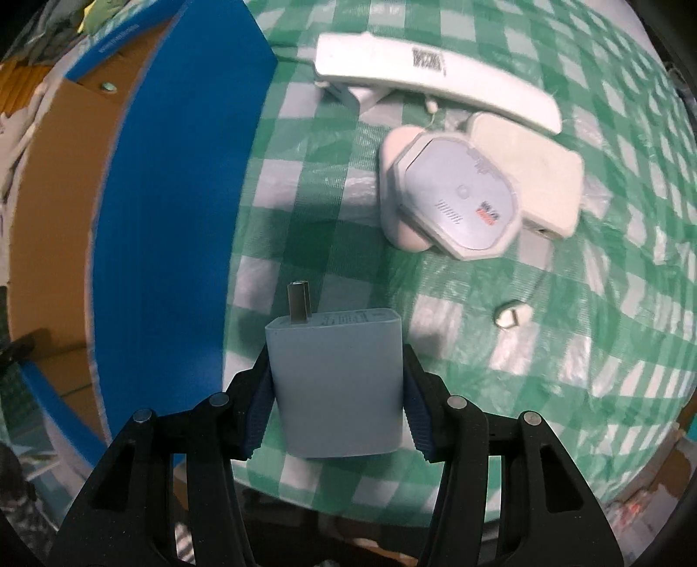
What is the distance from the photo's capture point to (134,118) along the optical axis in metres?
0.068

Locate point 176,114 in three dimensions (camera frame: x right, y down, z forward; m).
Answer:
(-0.075, -0.078, 0.091)

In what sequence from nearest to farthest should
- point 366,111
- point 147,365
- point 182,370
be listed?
point 147,365 < point 182,370 < point 366,111

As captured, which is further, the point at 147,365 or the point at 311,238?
the point at 311,238

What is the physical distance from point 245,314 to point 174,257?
0.238ft

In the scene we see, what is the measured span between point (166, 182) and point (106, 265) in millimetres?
47

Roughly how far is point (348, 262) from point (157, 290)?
0.109 metres

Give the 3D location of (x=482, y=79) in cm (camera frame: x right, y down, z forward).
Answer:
(9.3, -13.2, 11.9)

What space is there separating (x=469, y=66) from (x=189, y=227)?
198 mm

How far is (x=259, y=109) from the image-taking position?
6.54 inches

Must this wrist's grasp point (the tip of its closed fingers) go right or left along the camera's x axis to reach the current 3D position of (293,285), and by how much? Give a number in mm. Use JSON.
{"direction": "left", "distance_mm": 20}

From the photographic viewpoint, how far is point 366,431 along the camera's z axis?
9.6 centimetres

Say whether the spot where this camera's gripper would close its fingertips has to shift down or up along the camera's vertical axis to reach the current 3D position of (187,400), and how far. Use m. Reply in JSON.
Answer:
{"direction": "down", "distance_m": 0.036}

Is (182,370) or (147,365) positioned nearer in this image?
(147,365)

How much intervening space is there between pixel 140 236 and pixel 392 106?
169mm

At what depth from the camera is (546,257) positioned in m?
0.136

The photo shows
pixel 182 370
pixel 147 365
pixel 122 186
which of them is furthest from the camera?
pixel 182 370

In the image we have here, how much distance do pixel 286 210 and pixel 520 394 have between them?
0.201 meters

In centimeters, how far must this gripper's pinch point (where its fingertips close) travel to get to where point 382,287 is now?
5.3

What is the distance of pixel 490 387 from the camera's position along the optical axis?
14.6 cm

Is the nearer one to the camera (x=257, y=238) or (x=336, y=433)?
(x=336, y=433)

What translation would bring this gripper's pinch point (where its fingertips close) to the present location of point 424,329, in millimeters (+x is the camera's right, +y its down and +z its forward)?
(51, -8, 27)

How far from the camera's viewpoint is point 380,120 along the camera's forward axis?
15.6 cm

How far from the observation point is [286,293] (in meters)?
0.172

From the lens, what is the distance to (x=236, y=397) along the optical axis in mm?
77

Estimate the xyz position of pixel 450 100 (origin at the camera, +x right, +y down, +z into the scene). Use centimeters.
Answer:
(7.7, -12.5, 14.4)

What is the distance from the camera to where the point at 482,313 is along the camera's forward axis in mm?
148
